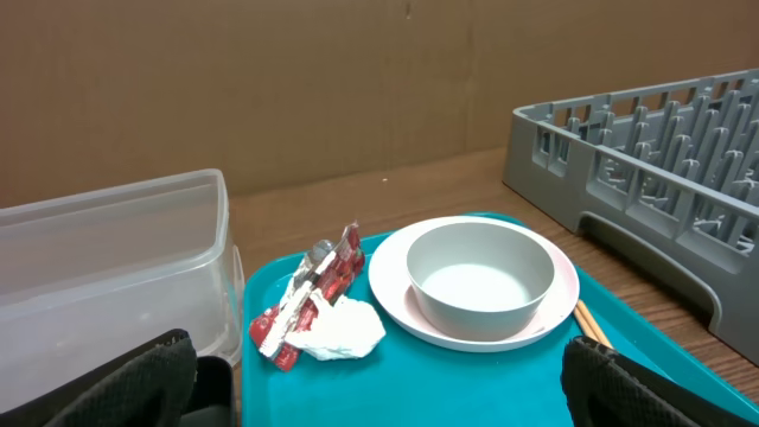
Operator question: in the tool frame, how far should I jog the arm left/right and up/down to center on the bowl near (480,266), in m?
Right: 0.098 meters, then down: 0.138 meters.

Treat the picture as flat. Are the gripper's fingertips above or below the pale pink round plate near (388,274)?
Below.

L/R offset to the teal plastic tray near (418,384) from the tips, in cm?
Right: 2.8 centimeters.

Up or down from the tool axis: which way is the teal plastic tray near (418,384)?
Down.

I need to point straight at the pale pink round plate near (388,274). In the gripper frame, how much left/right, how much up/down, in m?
Right: 0.008 meters, then down: 0.140 meters.

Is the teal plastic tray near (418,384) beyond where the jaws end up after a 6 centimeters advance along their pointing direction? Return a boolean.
True

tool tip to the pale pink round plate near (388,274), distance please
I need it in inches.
10.7 inches.

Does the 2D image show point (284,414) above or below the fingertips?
Below.

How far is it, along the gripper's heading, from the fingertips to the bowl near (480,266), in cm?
24.5 centimeters.

